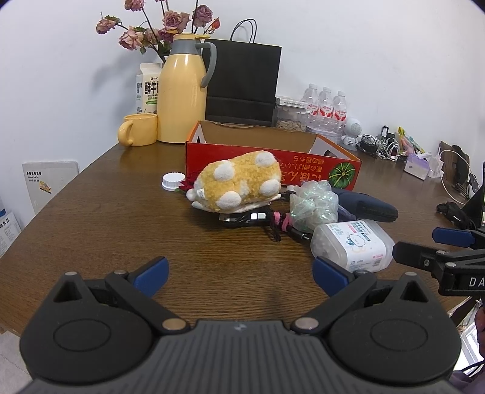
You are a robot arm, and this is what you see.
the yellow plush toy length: 11 cm.
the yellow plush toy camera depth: 24 cm.
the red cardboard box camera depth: 37 cm.
